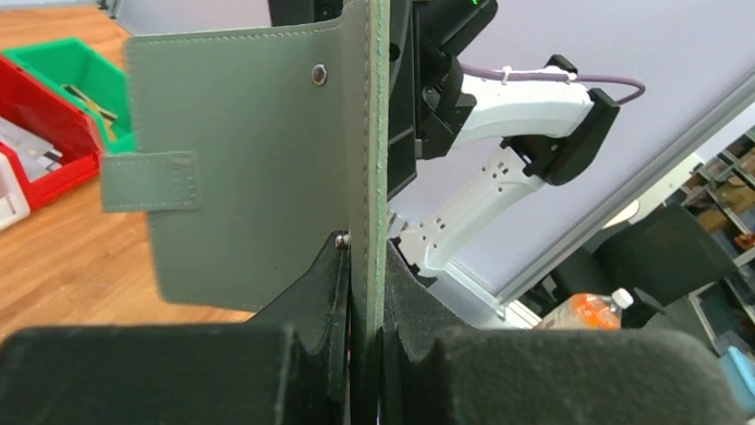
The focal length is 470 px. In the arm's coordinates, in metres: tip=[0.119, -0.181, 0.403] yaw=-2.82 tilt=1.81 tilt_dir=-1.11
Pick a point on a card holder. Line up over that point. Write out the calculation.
Card holder: at (243, 164)
Where the gripper would land: below the picture
Error right in the picture ≈ -0.044 m
Error up in the picture ≈ 0.030 m
Picture right, in the arm's axes = (cos(yaw), sin(yaw)) = (cos(-2.82), sin(-2.82)) = (-0.949, -0.316)
Picture up, in the arm's axes = (-sin(yaw), cos(yaw)) = (0.316, -0.949)
Move = error right × picture right + error up × picture up = -0.044 × (-0.949, -0.316) + 0.030 × (0.316, -0.949) = (0.051, -0.015) m
Target = tip + move = (0.119, -0.181) + (0.051, -0.015) = (0.170, -0.196) m
Distance to move = √(0.051² + (-0.015)²) = 0.053 m
Lined up before the move (within 0.02 m)? 0.053 ≥ 0.02, so no
